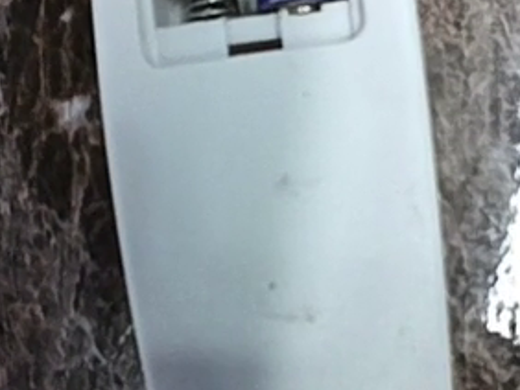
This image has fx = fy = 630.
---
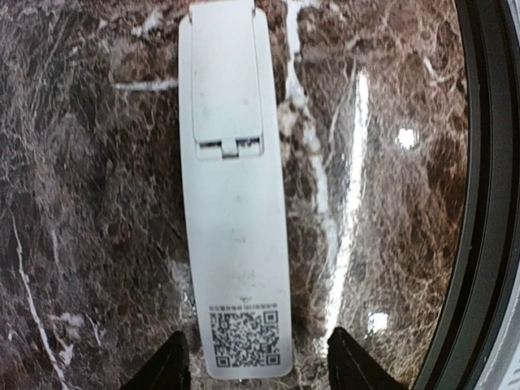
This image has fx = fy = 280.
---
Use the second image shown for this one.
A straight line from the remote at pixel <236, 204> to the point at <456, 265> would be 5 inches long.
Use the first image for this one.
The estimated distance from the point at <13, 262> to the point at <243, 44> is 2 inches.
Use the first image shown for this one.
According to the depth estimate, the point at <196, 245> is 3 inches from the camera.
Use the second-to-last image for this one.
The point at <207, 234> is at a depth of 3 inches.
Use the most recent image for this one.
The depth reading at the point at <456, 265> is 4 inches.
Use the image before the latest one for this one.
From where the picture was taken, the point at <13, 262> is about 4 inches away.
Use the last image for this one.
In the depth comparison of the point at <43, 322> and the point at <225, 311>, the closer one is the point at <225, 311>.
